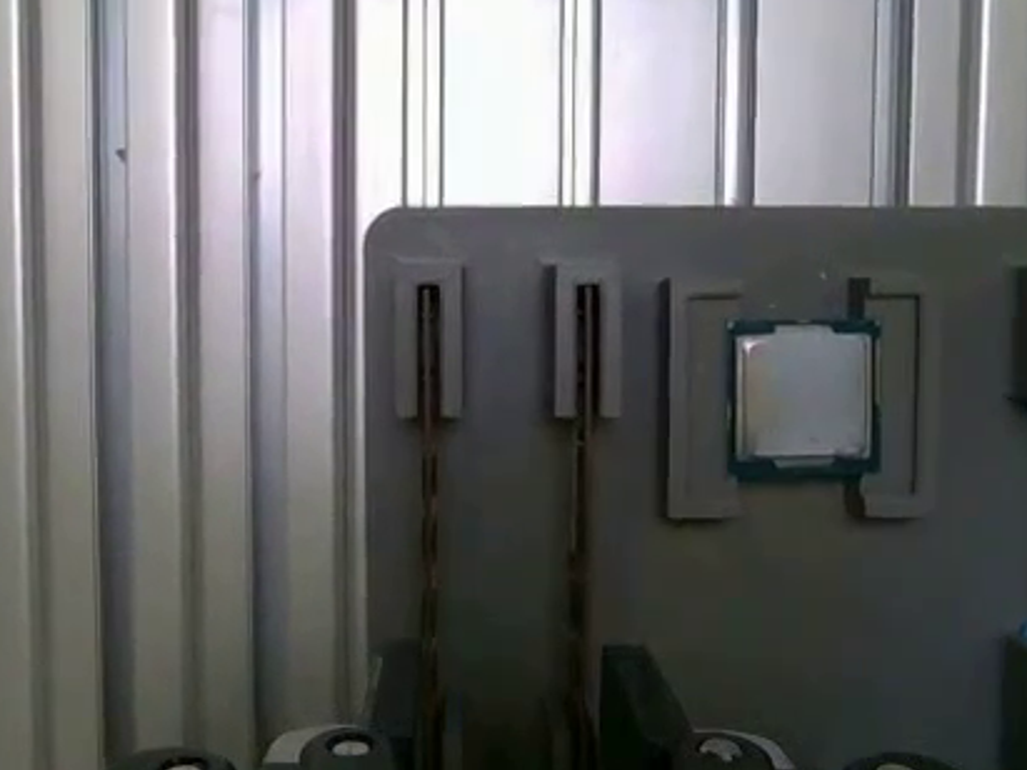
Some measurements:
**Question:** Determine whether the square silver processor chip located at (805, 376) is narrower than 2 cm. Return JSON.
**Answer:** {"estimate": false}

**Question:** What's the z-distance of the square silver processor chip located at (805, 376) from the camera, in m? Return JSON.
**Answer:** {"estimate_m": 0.231}

